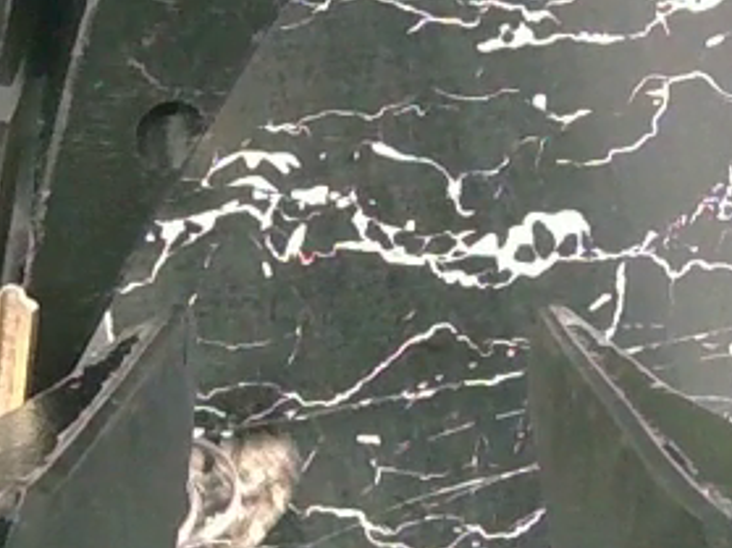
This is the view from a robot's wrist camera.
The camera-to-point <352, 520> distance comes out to 39.9 centimetres.
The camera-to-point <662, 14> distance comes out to 46.6 centimetres.
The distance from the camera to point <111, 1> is 10.0 centimetres.
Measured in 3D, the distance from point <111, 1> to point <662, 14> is 41.1 centimetres.
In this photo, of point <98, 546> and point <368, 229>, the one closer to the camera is point <98, 546>.
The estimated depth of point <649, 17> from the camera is 46.4 centimetres.
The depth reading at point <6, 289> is 12.4 centimetres.
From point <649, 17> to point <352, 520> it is 25.9 centimetres.
